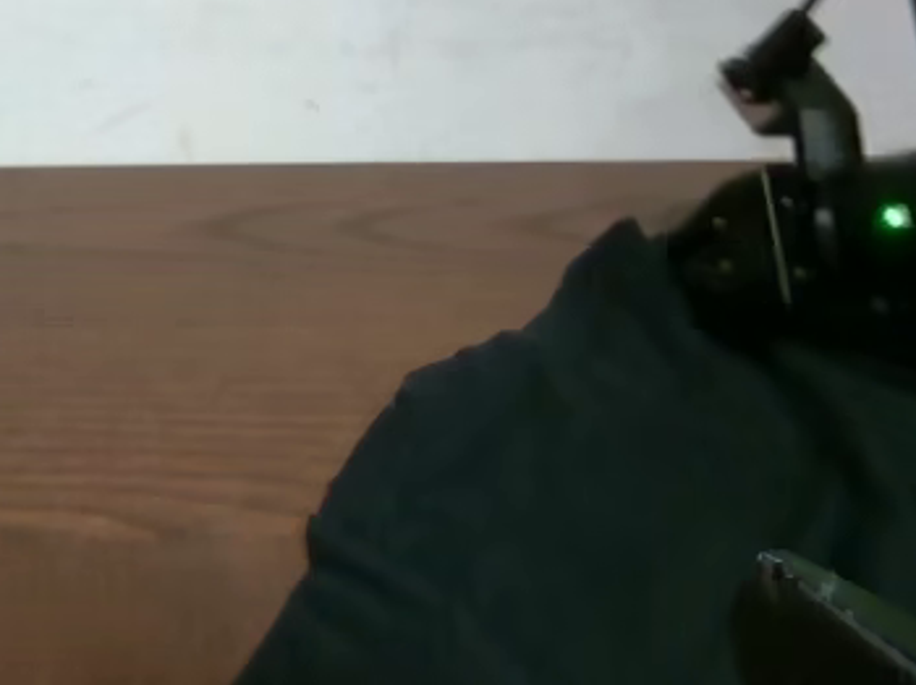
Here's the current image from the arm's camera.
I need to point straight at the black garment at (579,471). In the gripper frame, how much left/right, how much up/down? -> 0.098 metres right, 0.144 metres down
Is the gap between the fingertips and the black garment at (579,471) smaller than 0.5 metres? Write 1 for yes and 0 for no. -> 1
